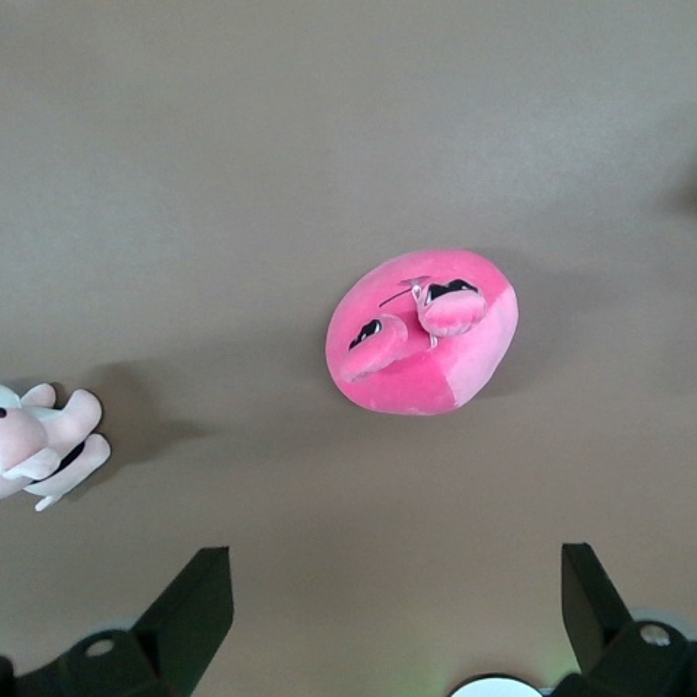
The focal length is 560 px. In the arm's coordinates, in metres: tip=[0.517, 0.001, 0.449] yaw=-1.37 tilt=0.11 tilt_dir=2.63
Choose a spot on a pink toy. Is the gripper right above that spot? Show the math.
Pink toy: at (420, 333)
Going straight down, the gripper lands at: (444, 349)
Error right in the image ≈ -0.019 m
Error up in the image ≈ 0.015 m
Image right, in the arm's axes = (cos(yaw), sin(yaw)) = (cos(-1.37), sin(-1.37)) = (0.199, -0.980)
Image up, in the arm's axes = (-sin(yaw), cos(yaw)) = (0.980, 0.199)
Move = error right × image right + error up × image up = -0.019 × (0.199, -0.980) + 0.015 × (0.980, 0.199) = (0.011, 0.022) m
Goal = tip + move = (0.517, 0.001) + (0.011, 0.022) = (0.528, 0.023) m
Length of the move = √(0.011² + 0.022²) = 0.025 m
Lined up (within 0.02 m)? 0.025 ≥ 0.02, so no
